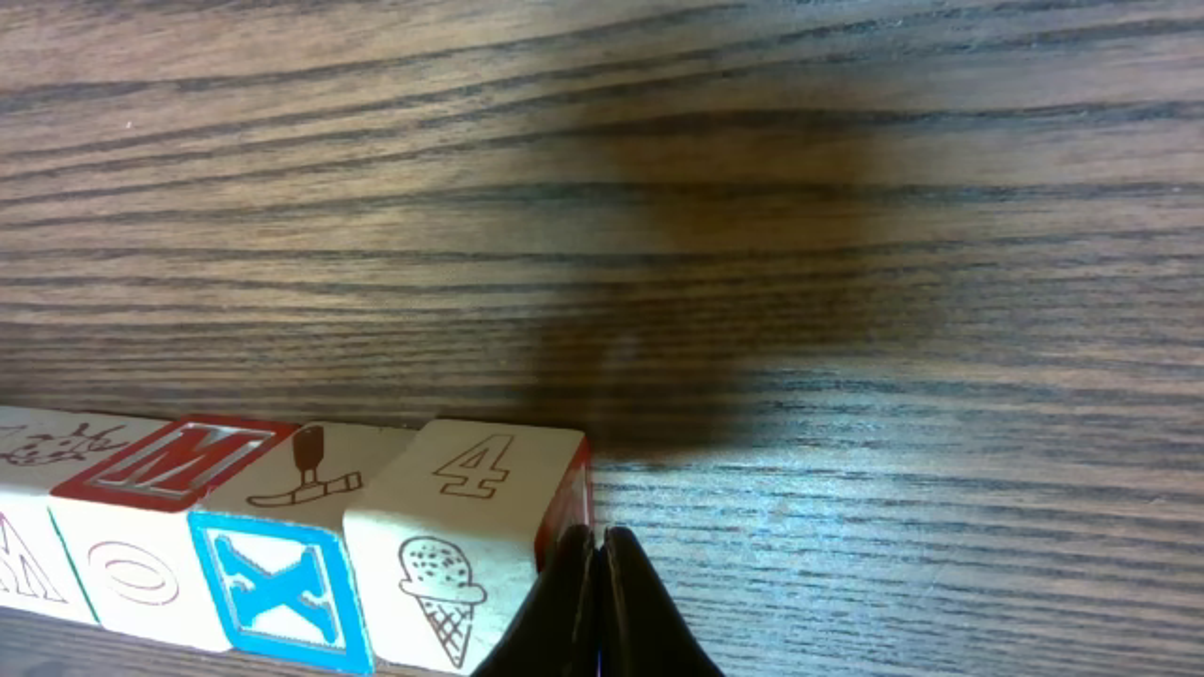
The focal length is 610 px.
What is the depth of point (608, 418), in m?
0.11
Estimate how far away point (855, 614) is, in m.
0.11
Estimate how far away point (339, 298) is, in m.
0.11
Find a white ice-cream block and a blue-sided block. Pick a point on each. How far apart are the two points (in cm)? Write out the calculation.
White ice-cream block: pixel (461, 514), depth ≈ 8.9 cm
Blue-sided block: pixel (273, 563), depth ≈ 9.8 cm
Difference across the image ≈ 3.4 cm
Depth difference = 9.8 − 8.9 = 0.9 cm
Straight-line distance = √(difference across the image² + depth difference²) = √(3.4² + 0.9²) = 3.5 cm
